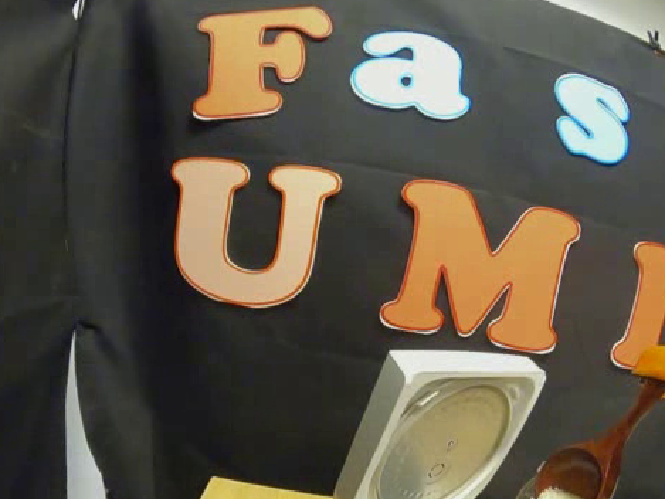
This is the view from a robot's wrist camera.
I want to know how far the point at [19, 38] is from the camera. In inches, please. 25
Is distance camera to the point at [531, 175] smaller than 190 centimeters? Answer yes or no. yes
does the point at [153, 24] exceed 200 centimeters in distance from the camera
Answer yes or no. no
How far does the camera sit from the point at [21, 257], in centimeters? 67
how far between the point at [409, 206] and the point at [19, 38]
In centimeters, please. 84
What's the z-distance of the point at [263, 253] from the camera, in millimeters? 850
